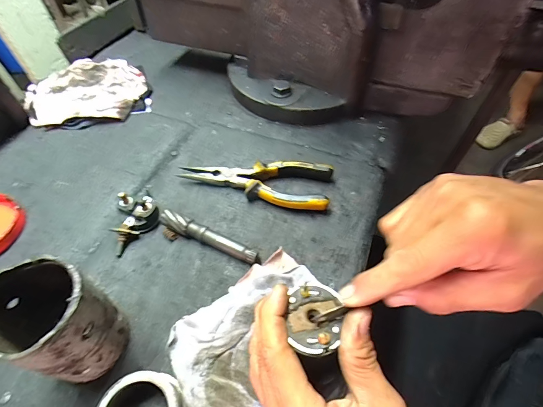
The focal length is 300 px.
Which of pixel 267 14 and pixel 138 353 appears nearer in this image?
pixel 138 353

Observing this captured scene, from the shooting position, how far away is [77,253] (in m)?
0.336

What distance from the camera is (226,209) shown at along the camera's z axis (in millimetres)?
370

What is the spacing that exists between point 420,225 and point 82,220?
36.2 cm

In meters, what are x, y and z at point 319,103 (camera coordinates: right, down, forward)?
(0.071, -0.147, 0.443)

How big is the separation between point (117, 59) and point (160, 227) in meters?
0.407

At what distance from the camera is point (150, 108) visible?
493 mm

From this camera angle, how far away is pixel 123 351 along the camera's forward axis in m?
0.275

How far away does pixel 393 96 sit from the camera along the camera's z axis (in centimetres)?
43.6

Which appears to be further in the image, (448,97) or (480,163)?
(480,163)

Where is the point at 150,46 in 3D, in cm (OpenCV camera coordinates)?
(-25.3, -32.8, 62.9)

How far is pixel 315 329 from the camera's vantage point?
207 mm

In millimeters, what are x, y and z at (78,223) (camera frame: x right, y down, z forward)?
(-230, 23, 358)

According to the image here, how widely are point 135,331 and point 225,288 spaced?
3.64 inches

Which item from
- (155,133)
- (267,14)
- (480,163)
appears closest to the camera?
(267,14)

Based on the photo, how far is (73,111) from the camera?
0.456 m

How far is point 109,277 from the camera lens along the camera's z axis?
0.318m

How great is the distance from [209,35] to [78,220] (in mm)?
340

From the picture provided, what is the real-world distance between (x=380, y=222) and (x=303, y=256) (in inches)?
4.60

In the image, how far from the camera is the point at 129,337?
11.08 inches

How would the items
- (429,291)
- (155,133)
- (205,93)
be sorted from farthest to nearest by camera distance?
1. (205,93)
2. (155,133)
3. (429,291)

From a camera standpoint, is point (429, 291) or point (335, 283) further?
point (335, 283)

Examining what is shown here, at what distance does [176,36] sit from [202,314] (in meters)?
0.451
